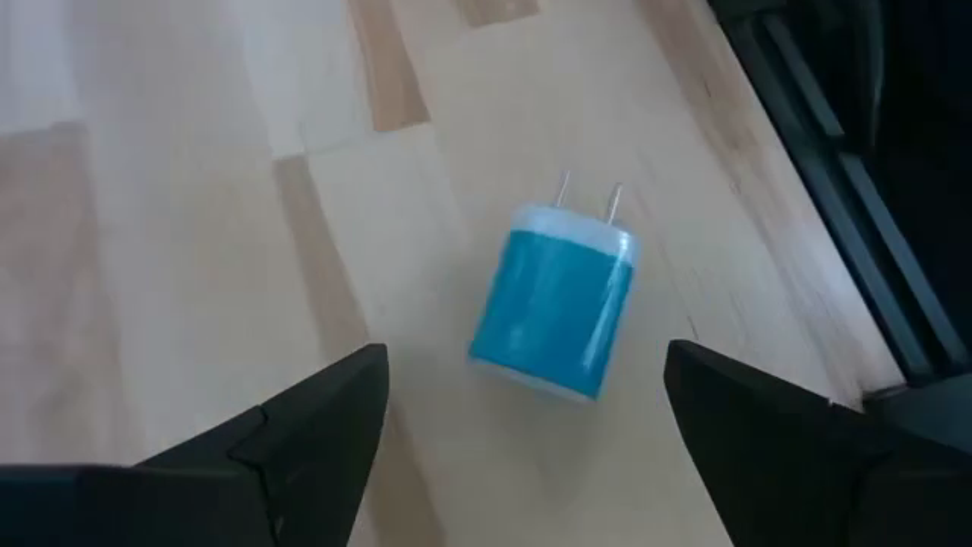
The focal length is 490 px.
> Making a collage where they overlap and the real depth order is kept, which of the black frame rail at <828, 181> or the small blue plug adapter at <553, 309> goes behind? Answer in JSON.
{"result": "the black frame rail"}
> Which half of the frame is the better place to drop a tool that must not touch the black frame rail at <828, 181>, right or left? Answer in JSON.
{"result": "left"}
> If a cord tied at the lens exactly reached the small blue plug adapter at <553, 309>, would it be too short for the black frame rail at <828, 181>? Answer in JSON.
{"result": "yes"}
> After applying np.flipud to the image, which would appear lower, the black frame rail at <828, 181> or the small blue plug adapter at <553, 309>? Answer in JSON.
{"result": "the black frame rail"}
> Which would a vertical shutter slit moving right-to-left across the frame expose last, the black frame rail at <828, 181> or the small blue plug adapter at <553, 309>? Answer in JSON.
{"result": "the small blue plug adapter"}
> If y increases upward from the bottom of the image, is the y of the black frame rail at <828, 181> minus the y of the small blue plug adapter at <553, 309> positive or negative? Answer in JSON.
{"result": "positive"}
